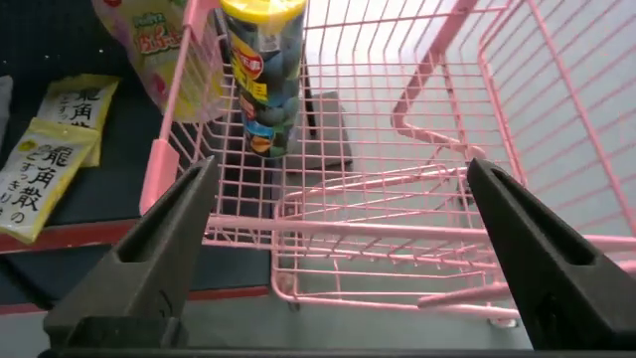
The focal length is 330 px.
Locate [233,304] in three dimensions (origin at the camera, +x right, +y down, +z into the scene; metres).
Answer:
(-0.225, 0.341, 0.899)

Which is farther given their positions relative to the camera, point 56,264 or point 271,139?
point 56,264

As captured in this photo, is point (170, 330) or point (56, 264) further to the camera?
point (56, 264)

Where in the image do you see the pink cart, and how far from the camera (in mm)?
(157, 163), 272 mm

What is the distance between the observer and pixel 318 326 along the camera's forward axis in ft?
2.828

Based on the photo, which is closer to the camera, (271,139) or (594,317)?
(594,317)

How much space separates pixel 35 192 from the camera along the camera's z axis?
1.626 ft

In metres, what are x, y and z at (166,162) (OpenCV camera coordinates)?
(-0.126, -0.015, 0.278)

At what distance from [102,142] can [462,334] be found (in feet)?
2.952

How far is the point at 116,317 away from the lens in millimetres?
63

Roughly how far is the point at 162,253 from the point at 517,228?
94 mm

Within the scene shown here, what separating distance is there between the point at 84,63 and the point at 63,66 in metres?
0.040

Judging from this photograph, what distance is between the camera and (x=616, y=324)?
61 millimetres

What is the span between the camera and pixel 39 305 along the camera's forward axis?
0.844m

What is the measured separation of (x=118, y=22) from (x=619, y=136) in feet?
4.842

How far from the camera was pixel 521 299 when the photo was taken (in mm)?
90

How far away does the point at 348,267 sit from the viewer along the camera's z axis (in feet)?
3.001

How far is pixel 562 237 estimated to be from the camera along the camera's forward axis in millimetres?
84
